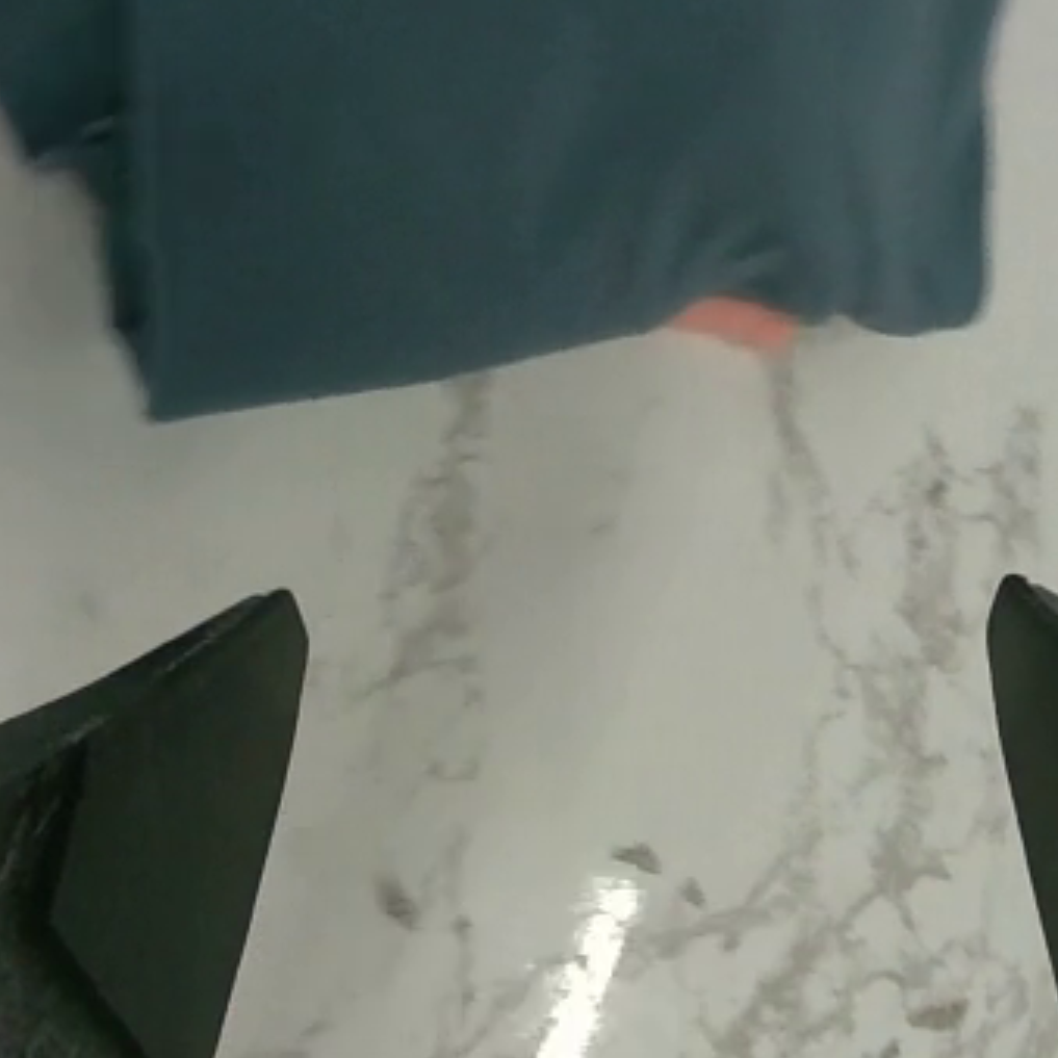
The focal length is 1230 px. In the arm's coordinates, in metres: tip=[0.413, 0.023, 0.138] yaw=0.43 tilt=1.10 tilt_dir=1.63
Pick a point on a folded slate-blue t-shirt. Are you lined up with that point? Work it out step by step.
Folded slate-blue t-shirt: at (544, 29)
Where the gripper would land if lowered vertically: (294, 613)
Error right in the picture ≈ 0.022 m
Error up in the picture ≈ 0.105 m
Picture right, in the arm's axes = (cos(yaw), sin(yaw)) = (cos(0.43), sin(0.43)) = (0.909, 0.417)
Picture up, in the arm's axes = (-sin(yaw), cos(yaw)) = (-0.417, 0.909)
Move = error right × picture right + error up × picture up = 0.022 × (0.909, 0.417) + 0.105 × (-0.417, 0.909) = (-0.024, 0.105) m
New position = tip + move = (0.413, 0.023) + (-0.024, 0.105) = (0.389, 0.128) m
Length of the move = √((-0.024)² + 0.105²) = 0.108 m
Lined up (within 0.02 m)? 0.108 ≥ 0.02, so no
